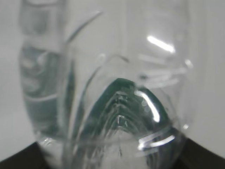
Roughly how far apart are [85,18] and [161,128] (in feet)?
0.951

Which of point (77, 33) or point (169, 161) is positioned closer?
point (169, 161)

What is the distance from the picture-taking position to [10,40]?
31.5 cm

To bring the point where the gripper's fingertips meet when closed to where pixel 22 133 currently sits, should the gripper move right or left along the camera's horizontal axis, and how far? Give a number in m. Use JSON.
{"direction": "left", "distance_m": 0.199}

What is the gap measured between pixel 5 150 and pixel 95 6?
1.092 feet

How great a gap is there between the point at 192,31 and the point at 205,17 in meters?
0.032

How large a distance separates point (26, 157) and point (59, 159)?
0.016 metres

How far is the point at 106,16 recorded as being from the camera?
330mm

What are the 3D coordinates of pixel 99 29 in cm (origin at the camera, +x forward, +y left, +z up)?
(32.9, 2.5, 9.3)

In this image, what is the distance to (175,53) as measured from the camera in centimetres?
34.0

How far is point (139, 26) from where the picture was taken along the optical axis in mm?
336

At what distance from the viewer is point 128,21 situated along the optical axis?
0.332m

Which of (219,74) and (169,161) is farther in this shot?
(219,74)

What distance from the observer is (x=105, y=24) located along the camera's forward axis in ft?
1.083

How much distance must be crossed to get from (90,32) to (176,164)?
29.6 cm

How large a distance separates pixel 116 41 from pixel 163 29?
0.096 metres

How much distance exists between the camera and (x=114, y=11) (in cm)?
32.8

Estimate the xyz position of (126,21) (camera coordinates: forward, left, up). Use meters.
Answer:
(0.332, -0.026, 0.108)

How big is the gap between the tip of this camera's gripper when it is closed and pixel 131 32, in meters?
0.244

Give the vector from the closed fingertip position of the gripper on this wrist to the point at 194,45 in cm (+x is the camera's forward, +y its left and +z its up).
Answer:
(21.3, -15.7, 9.0)

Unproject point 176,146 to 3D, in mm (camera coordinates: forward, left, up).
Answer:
(75, -27, -29)

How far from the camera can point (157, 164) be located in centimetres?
9.3

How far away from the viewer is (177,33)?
0.339 metres

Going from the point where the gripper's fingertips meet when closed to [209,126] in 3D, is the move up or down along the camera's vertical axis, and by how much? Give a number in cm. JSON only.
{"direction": "down", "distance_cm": 6.5}
